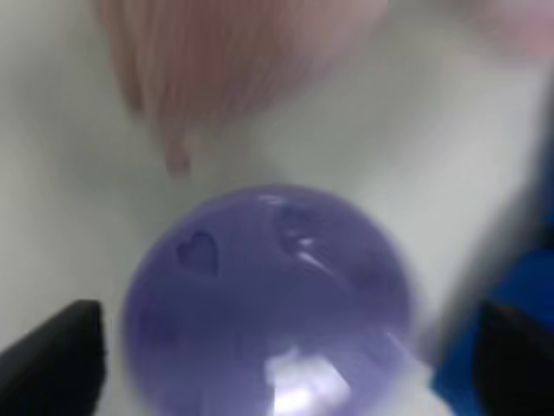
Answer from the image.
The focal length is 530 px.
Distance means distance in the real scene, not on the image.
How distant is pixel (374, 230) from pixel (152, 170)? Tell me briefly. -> Just about 7.9 cm.
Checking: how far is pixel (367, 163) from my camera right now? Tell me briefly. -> Around 18.5 cm.
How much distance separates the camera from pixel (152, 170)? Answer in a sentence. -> It's about 17.4 cm away.
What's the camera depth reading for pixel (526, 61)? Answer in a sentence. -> The depth is 18.8 cm.
